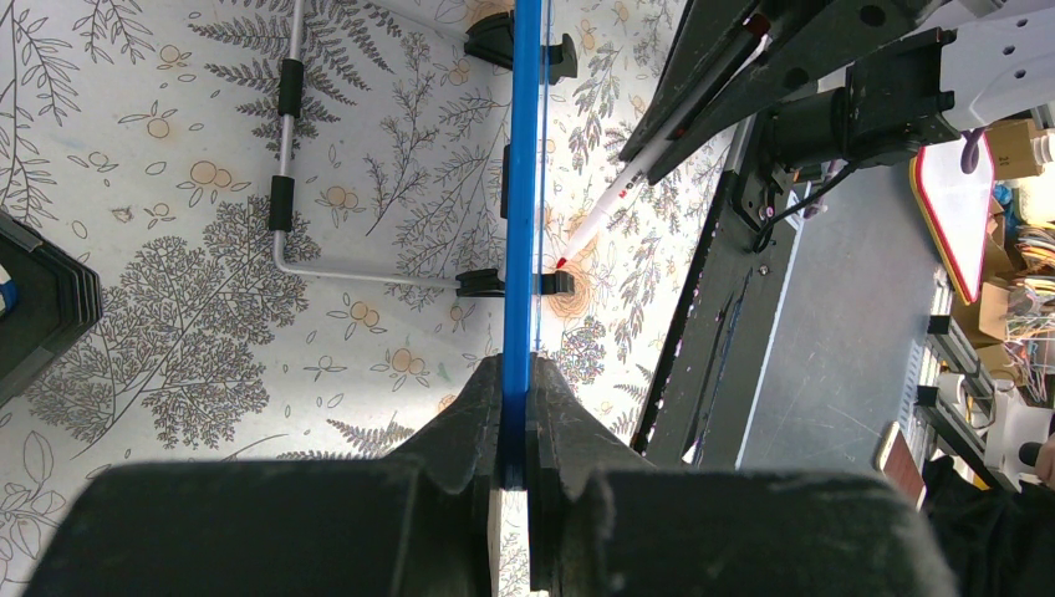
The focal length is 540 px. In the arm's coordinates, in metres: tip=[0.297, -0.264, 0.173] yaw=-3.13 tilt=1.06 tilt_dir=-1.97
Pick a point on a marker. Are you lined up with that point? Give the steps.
Marker: at (738, 55)
Where the gripper would land if lowered straight down: (347, 353)
Error right in the image ≈ 0.089 m
Error up in the image ≈ 0.115 m
Image right, in the arm's axes = (cos(yaw), sin(yaw)) = (cos(-3.13), sin(-3.13)) = (-1.000, -0.012)
Image up, in the arm's axes = (-sin(yaw), cos(yaw)) = (0.012, -1.000)
Move = error right × image right + error up × image up = 0.089 × (-1.000, -0.012) + 0.115 × (0.012, -1.000) = (-0.088, -0.116) m
New position = tip + move = (0.297, -0.264) + (-0.088, -0.116) = (0.209, -0.380) m
Length of the move = √((-0.088)² + (-0.116)²) = 0.146 m
Lined up (within 0.02 m)? 0.146 ≥ 0.02, so no
